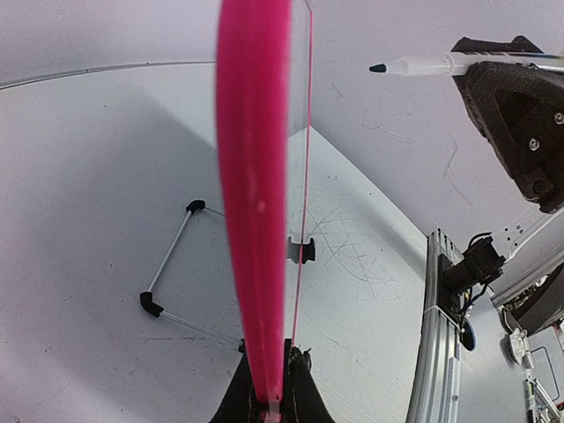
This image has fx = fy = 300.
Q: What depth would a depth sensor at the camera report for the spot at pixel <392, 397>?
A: ~31 centimeters
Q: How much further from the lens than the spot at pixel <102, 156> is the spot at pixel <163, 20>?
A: ~17 centimeters
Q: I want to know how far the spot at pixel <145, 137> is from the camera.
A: ~39 centimeters
